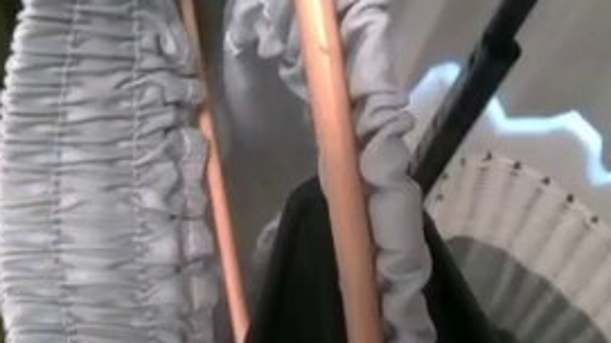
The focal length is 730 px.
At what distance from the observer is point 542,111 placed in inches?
57.56

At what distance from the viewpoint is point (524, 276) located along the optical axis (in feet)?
3.18

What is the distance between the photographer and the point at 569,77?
4.456 feet

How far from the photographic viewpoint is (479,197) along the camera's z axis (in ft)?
3.02

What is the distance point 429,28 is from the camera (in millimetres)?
1343

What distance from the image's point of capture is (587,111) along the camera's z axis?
141.9cm

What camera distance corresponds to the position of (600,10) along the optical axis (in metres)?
1.21
